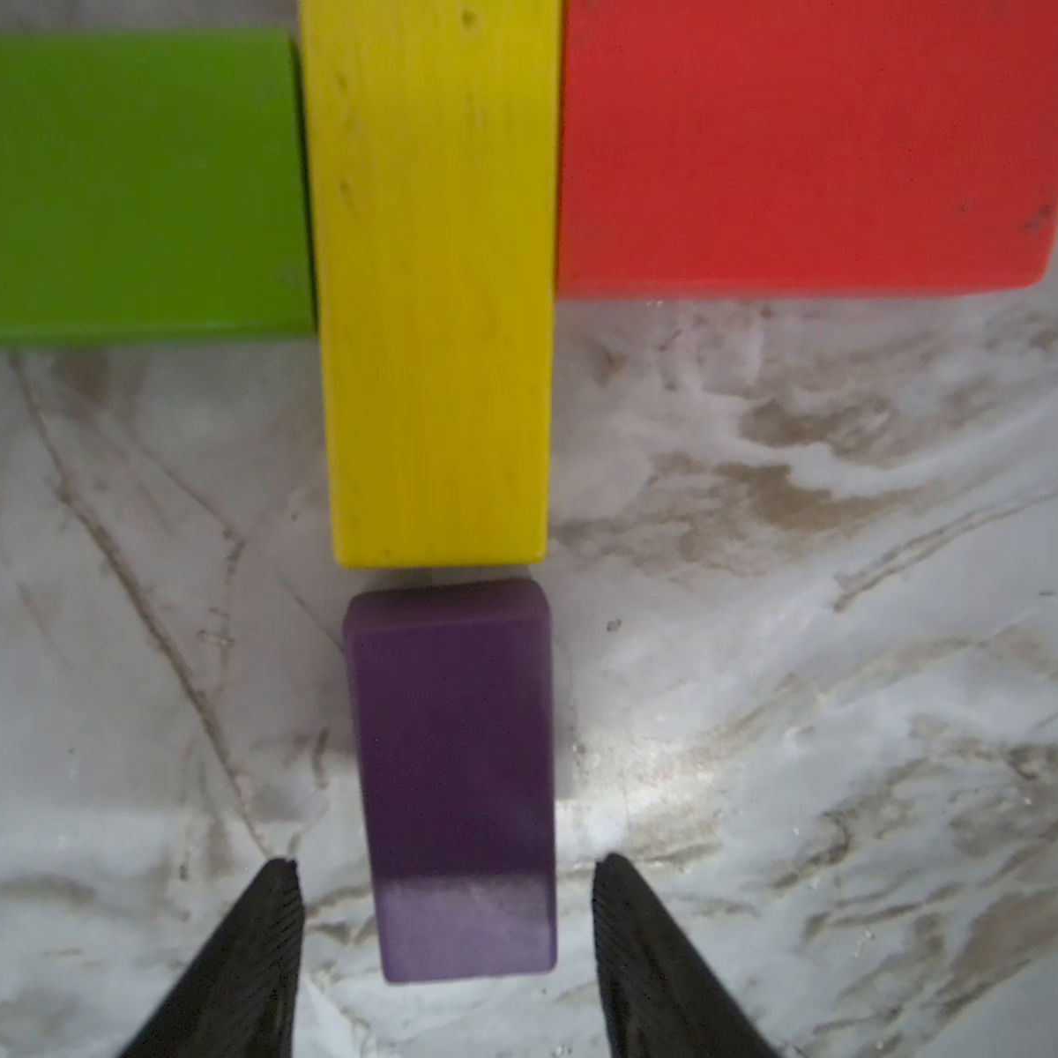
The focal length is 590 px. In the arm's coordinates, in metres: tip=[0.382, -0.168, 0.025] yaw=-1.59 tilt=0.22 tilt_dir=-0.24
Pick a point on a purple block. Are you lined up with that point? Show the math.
Purple block: pixel (453, 777)
Where the gripper would land: (449, 884)
Offset right in the image ~ 0.001 m
Offset up in the image ~ 0.020 m
Image right, in the arm's axes = (cos(yaw), sin(yaw)) = (cos(-1.59), sin(-1.59)) = (-0.019, -1.000)
Image up, in the arm's axes = (-sin(yaw), cos(yaw)) = (1.000, -0.019)
Move = offset right * image right + offset up * image up = 0.001 * (-0.019, -1.000) + 0.020 * (1.000, -0.019) = (0.020, -0.001) m
Goal = tip + move = (0.382, -0.168) + (0.020, -0.001) = (0.402, -0.169) m
Distance to move = sqrt(0.020**2 + (-0.001)**2) = 0.02002 m
Lined up (within 0.02 m)? 0.02002 >= 0.02, so no
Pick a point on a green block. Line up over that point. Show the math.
Green block: pixel (27, 188)
Where the gripper would land: (449, 884)
Offset right in the image ~ -0.048 m
Offset up in the image ~ 0.093 m
Image right, in the arm's axes = (cos(yaw), sin(yaw)) = (cos(-1.59), sin(-1.59)) = (-0.019, -1.000)
Image up, in the arm's axes = (-sin(yaw), cos(yaw)) = (1.000, -0.019)
Move = offset right * image right + offset up * image up = -0.048 * (-0.019, -1.000) + 0.093 * (1.000, -0.019) = (0.094, 0.046) m
Goal = tip + move = (0.382, -0.168) + (0.094, 0.046) = (0.476, -0.122) m
Distance to move = sqrt(0.094**2 + 0.046**2) = 0.105 m
Lined up before moving (within 0.02 m)? 0.105 >= 0.02, so no
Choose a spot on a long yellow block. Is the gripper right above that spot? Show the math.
Long yellow block: pixel (435, 276)
Where the gripper would land: (449, 884)
Offset right in the image ~ -0.002 m
Offset up in the image ~ 0.085 m
Image right, in the arm's axes = (cos(yaw), sin(yaw)) = (cos(-1.59), sin(-1.59)) = (-0.019, -1.000)
Image up, in the arm's axes = (-sin(yaw), cos(yaw)) = (1.000, -0.019)
Move = offset right * image right + offset up * image up = -0.002 * (-0.019, -1.000) + 0.085 * (1.000, -0.019) = (0.085, 0.000) m
Goal = tip + move = (0.382, -0.168) + (0.085, 0.000) = (0.467, -0.168) m
Distance to move = sqrt(0.085**2 + 0.000**2) = 0.085 m
Lined up (within 0.02 m)? 0.085 >= 0.02, so no
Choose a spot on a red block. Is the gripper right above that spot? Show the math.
Red block: pixel (803, 148)
Where the gripper would land: (449, 884)
Offset right in the image ~ 0.040 m
Offset up in the image ~ 0.098 m
Image right, in the arm's axes = (cos(yaw), sin(yaw)) = (cos(-1.59), sin(-1.59)) = (-0.019, -1.000)
Image up, in the arm's axes = (-sin(yaw), cos(yaw)) = (1.000, -0.019)
Move = offset right * image right + offset up * image up = 0.040 * (-0.019, -1.000) + 0.098 * (1.000, -0.019) = (0.097, -0.042) m
Goal = tip + move = (0.382, -0.168) + (0.097, -0.042) = (0.479, -0.210) m
Distance to move = sqrt(0.097**2 + (-0.042)**2) = 0.106 m
Lined up (within 0.02 m)? 0.106 >= 0.02, so no
